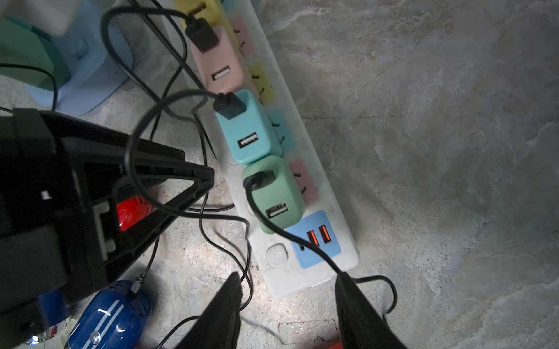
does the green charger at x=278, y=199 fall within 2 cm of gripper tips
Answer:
No.
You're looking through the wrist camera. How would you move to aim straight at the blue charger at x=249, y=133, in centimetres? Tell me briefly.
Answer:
2.2 cm left and 5.5 cm up, roughly.
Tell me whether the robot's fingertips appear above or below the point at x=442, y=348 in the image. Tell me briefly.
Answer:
The robot's fingertips appear above the point at x=442, y=348 in the image.
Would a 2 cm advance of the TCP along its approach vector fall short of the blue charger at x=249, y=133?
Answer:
Yes.
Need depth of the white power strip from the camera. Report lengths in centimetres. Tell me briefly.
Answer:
Depth: 15.6 cm.
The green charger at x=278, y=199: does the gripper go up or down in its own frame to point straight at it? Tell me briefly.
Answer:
Shift up.
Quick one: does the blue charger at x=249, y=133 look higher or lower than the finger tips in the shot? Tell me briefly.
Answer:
In the shot, the blue charger at x=249, y=133 appears higher than the finger tips.
